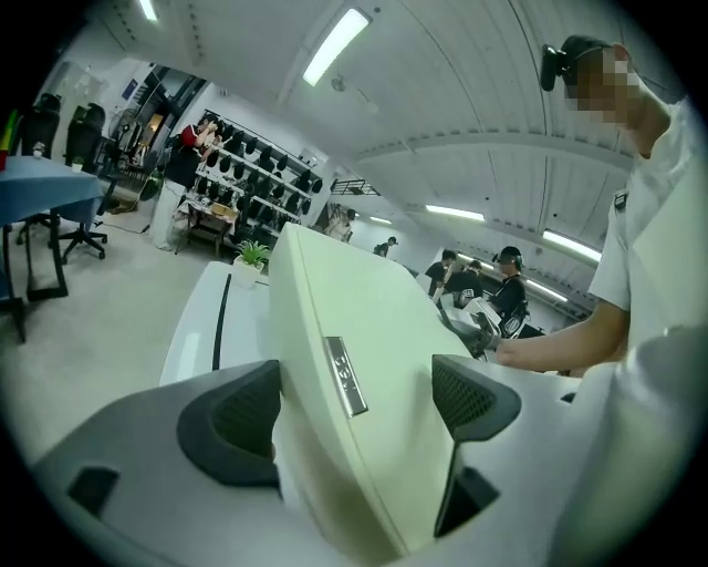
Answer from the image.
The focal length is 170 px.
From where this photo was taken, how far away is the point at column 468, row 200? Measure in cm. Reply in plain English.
Looking through the camera, the point at column 468, row 200 is about 274cm away.
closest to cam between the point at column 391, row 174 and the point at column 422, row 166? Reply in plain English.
Out of the point at column 391, row 174 and the point at column 422, row 166, closest to the camera is the point at column 422, row 166.
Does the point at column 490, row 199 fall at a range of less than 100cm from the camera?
no
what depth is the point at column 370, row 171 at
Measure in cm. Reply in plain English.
The distance from the camera to the point at column 370, row 171 is 355cm.
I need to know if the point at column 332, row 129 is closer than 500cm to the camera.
yes
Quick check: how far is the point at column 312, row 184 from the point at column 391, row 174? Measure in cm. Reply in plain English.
The actual distance between the point at column 312, row 184 and the point at column 391, row 174 is close to 188cm.
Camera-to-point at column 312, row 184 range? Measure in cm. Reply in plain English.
The range from the camera to the point at column 312, row 184 is 265cm.
